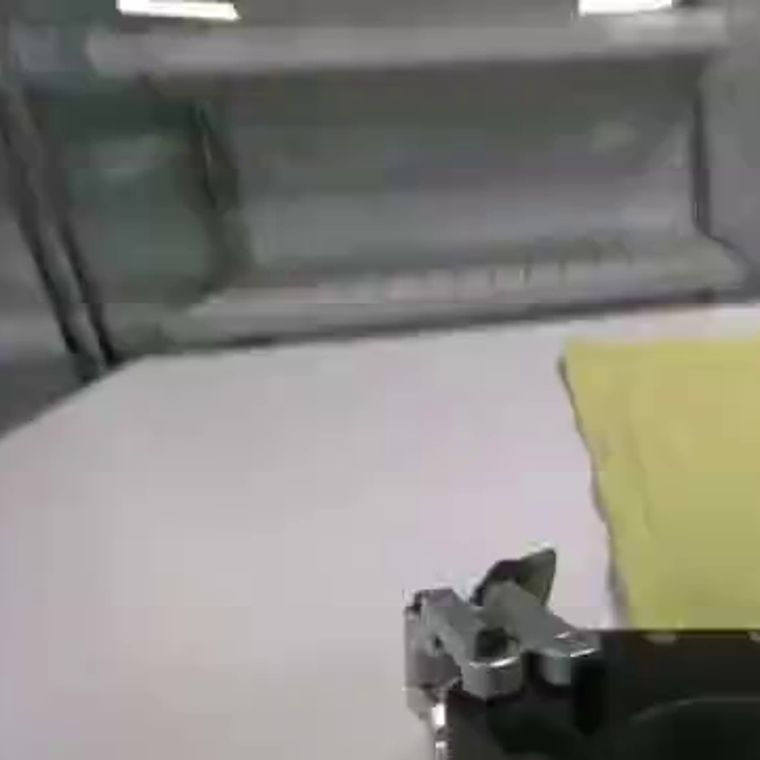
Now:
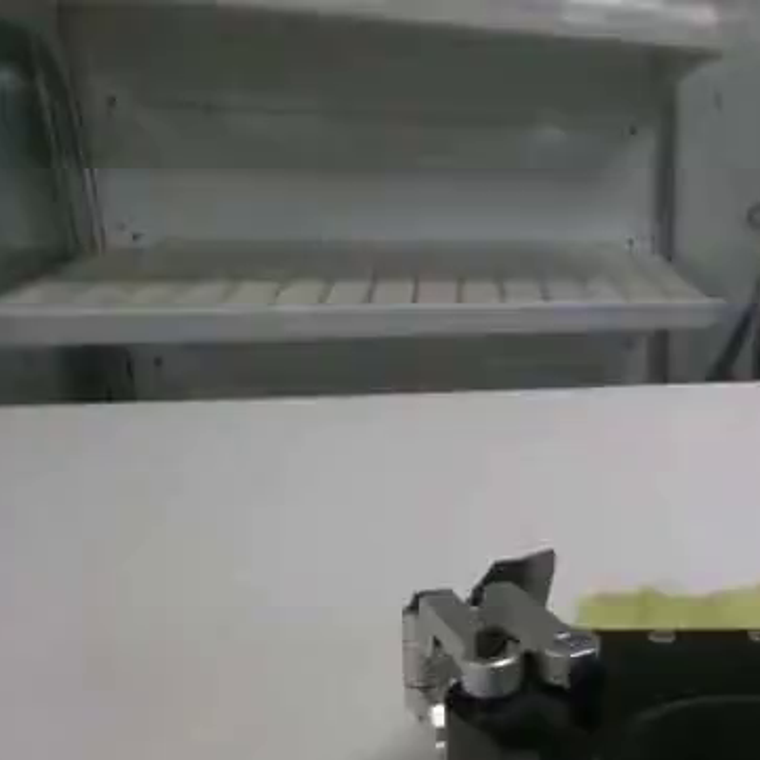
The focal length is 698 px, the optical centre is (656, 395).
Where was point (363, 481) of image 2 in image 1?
[461, 373]
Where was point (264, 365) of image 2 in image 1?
hidden
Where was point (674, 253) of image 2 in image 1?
[711, 228]
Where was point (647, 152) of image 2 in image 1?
[682, 143]
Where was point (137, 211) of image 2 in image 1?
[276, 236]
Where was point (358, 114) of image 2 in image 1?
[438, 139]
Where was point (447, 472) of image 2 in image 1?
[514, 366]
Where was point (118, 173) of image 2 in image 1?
[261, 208]
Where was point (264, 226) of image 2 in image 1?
[371, 239]
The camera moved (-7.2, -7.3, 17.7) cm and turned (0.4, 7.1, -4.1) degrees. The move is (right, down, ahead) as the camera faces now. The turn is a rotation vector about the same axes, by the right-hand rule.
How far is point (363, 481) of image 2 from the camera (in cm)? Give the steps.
In image 1: (461, 373)
Lens distortion: small
Without the rotation = (461, 373) rotated by (-0.4, -7.1, 4.1) degrees = (366, 359)
Disparity in y = 359 - 481 = -122 px
Pixels from centre = 359 - 395 = -36 px
Depth = (focal length × move down - pixels from centre × move ahead) / disparity = (698 × (-7.3) - (-36) × 17.7) / (-122) = (-5095.4 - (-637.2)) / (-122) = -4458.2 / (-122) = 36.5 cm
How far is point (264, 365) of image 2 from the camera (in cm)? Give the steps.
In image 1: hidden, so can't triangulate
Estimated depth ≈ 117.8 cm
